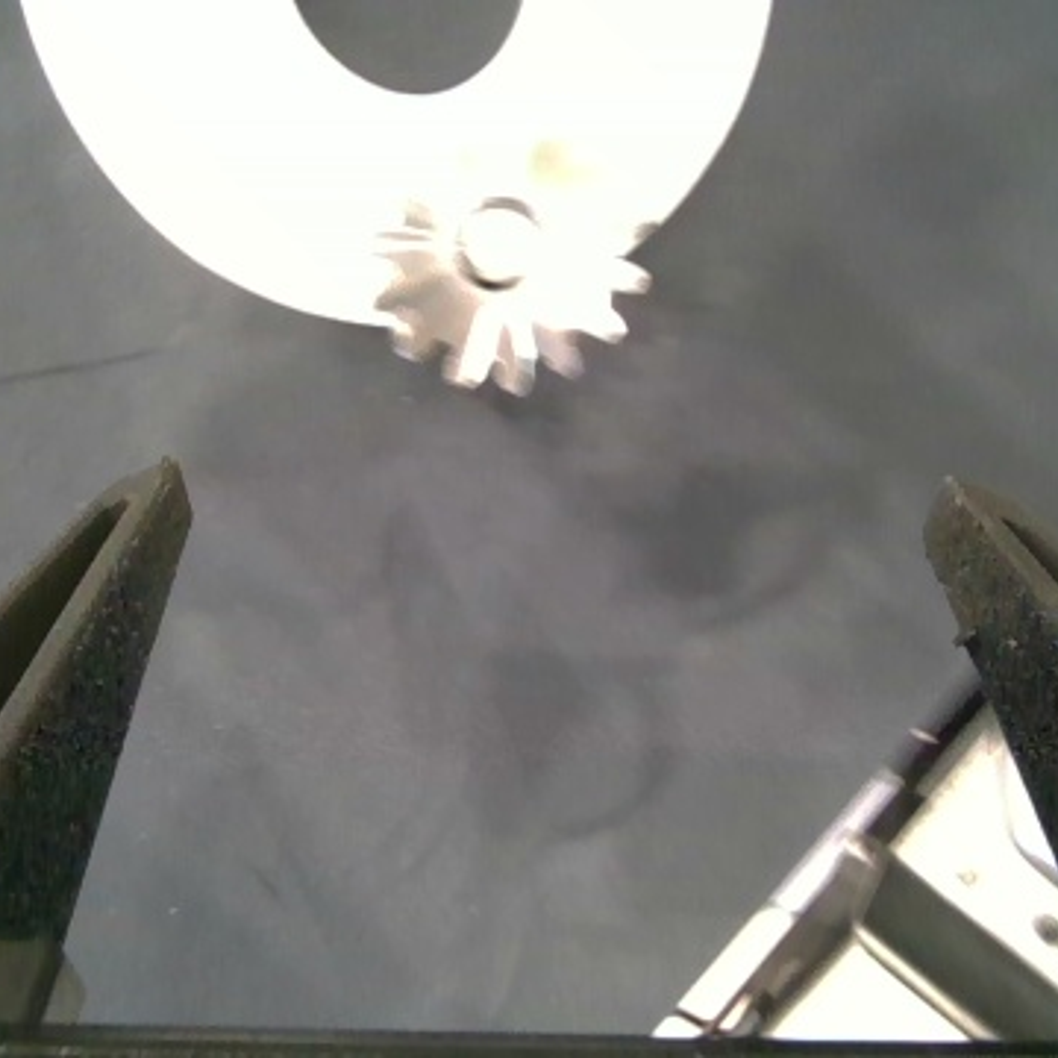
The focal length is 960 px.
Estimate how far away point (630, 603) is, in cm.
23.6
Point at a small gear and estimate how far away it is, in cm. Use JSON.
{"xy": [509, 277], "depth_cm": 17.2}
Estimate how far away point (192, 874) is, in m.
0.235
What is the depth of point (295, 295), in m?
0.195
